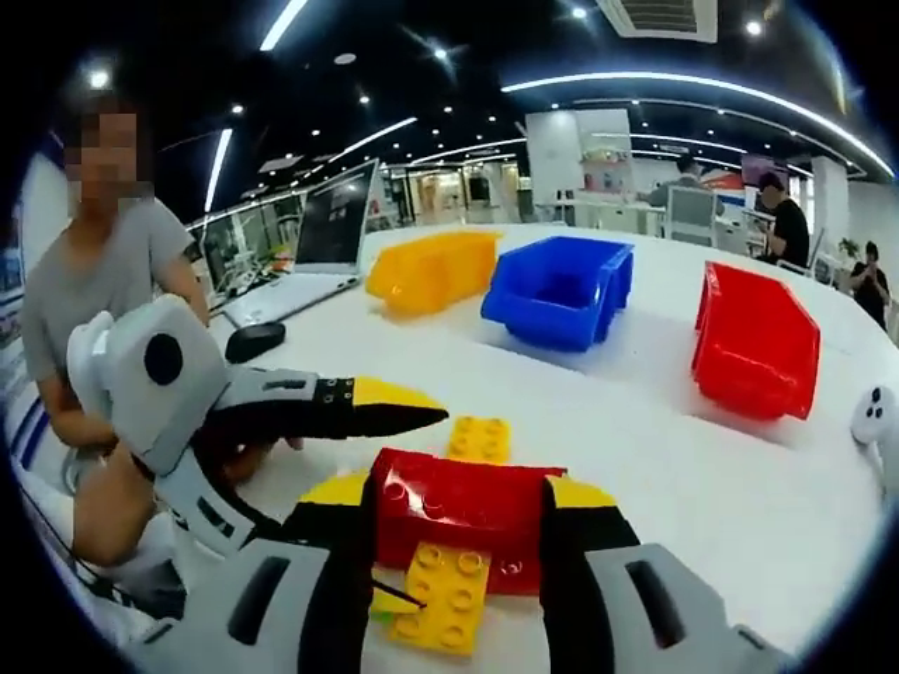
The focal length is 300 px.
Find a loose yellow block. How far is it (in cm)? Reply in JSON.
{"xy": [481, 440], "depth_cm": 14.5}
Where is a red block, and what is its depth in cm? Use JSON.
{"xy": [455, 504], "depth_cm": 9.4}
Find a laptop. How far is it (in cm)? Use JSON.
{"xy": [332, 218], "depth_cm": 59.3}
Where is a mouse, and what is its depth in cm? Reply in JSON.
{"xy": [256, 337], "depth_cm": 32.5}
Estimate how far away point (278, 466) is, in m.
0.17
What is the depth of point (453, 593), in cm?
7.2
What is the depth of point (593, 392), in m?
0.20
